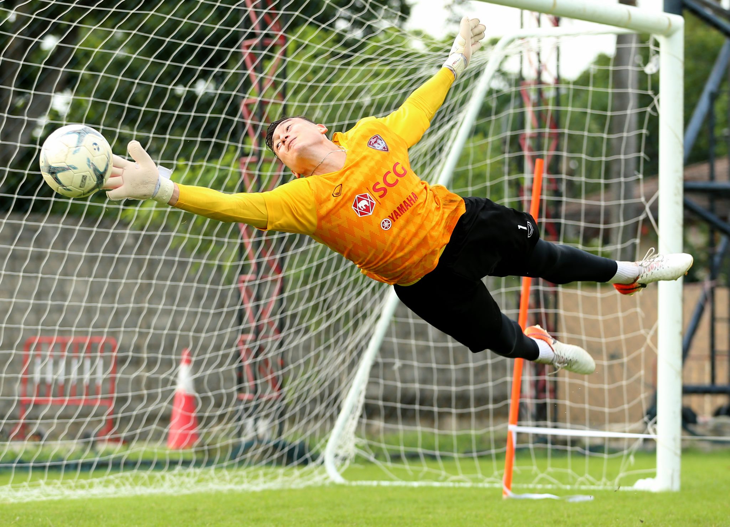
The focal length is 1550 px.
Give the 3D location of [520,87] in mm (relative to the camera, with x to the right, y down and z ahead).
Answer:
(1503, -1707, 14961)

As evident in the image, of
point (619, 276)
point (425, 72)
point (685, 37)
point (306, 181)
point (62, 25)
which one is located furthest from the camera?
point (685, 37)

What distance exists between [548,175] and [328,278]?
7.29 feet

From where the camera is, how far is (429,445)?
18.3 meters

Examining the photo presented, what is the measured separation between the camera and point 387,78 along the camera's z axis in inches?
534

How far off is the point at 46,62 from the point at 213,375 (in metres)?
4.80

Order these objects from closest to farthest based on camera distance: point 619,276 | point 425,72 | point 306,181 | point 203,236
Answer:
point 306,181 → point 619,276 → point 425,72 → point 203,236

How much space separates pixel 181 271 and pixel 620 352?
24.5 feet

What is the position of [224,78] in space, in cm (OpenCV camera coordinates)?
(-161, -212, 1772)

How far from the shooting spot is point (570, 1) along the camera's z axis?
995cm

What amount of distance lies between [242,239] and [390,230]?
7.61 metres

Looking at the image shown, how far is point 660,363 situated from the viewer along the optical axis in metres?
11.5

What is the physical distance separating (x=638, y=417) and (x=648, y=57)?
62.0 feet

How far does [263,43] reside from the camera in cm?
1378

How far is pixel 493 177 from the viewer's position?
17.8 m

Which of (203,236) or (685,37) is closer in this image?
(203,236)

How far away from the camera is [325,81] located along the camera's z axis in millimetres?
13633

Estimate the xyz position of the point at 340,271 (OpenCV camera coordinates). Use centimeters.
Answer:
(-23, 8, 1448)

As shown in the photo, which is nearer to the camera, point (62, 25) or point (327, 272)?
point (327, 272)

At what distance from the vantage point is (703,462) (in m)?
16.0

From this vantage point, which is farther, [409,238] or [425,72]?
[425,72]

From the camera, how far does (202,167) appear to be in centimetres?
1348

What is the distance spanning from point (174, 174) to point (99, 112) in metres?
4.25
